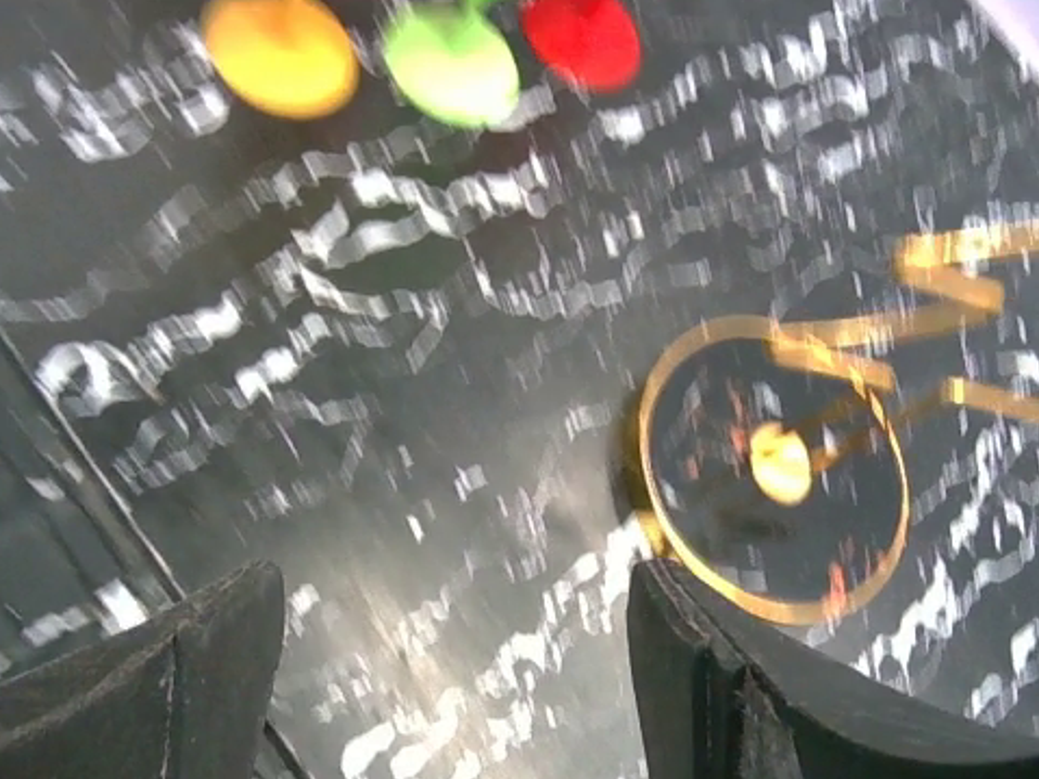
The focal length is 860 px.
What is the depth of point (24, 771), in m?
0.066
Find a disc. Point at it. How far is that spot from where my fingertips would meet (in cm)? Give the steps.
Where the fingertips would meet: pixel (456, 575), depth ≈ 14.9 cm
Disc: pixel (280, 53), depth ≈ 43.9 cm
Forward = object depth − fingertip depth = 43.9 − 14.9 = 29.0 cm
Right of the fingertips ≈ -10.7 cm
Down from the fingertips ≈ -23.7 cm
Total distance = √(forward² + right² + down²) = √(29.0² + (-10.7)² + (-23.7)²) = 39.0 cm
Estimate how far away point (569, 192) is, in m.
0.468
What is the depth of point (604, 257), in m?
0.461
